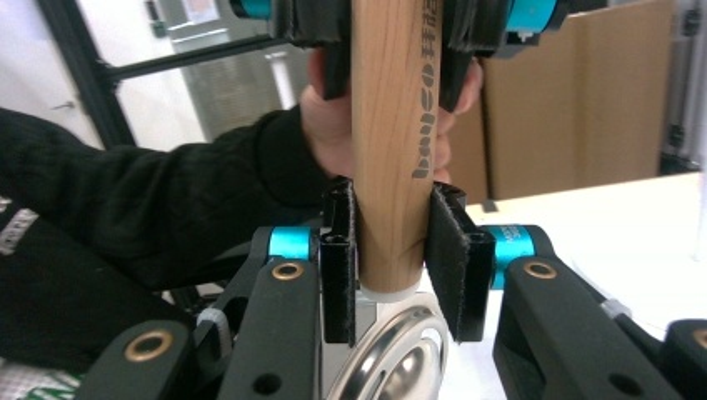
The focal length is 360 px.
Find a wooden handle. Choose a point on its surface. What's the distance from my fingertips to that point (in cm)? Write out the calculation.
Where the fingertips would meet: pixel (382, 220), depth ≈ 11.2 cm
Wooden handle: pixel (396, 29), depth ≈ 8.1 cm
Ahead = object depth − fingertip depth = 8.1 − 11.2 = -3.1 cm
Right of the fingertips ≈ 0.1 cm
Down from the fingertips ≈ -4.5 cm
Distance = √(ahead² + right² + down²) = √((-3.1)² + 0.1² + (-4.5)²) = 5.5 cm
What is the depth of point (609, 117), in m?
1.69
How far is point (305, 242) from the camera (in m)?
0.08
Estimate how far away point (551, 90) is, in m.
1.63
